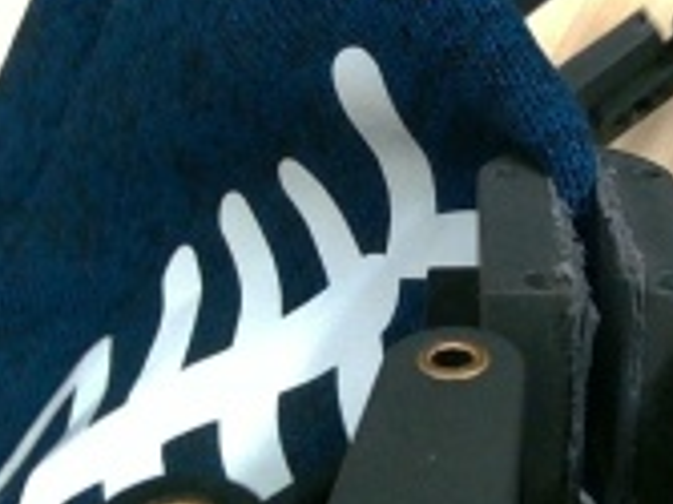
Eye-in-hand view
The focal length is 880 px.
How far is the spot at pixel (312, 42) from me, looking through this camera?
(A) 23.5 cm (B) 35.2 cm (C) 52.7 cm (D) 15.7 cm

(D) 15.7 cm

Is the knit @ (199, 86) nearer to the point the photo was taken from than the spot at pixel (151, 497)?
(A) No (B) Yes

(A) No

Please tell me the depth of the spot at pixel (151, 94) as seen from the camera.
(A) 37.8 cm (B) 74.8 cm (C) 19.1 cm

(C) 19.1 cm

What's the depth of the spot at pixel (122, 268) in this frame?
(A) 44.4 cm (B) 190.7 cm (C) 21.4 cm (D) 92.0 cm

(C) 21.4 cm

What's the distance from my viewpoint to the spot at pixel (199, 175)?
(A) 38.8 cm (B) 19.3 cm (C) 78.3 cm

(B) 19.3 cm

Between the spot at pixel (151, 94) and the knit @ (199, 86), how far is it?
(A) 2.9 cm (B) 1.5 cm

(B) 1.5 cm

